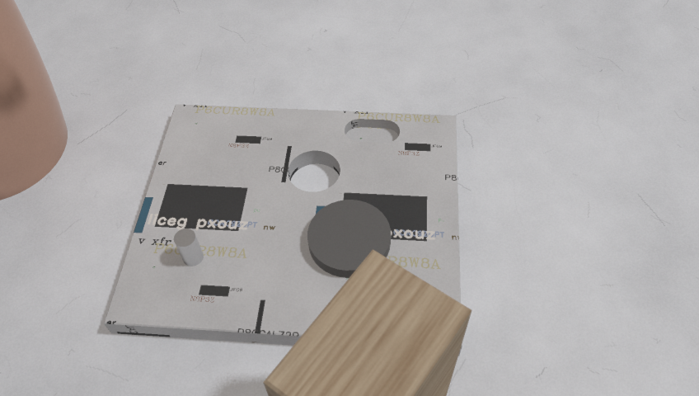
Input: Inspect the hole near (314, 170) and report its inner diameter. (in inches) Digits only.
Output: 1
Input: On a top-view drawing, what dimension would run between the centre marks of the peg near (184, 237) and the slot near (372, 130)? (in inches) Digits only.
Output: 4
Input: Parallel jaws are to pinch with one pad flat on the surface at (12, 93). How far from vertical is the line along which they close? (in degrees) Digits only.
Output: 87
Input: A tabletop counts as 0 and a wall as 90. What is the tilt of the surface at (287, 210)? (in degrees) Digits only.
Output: 0
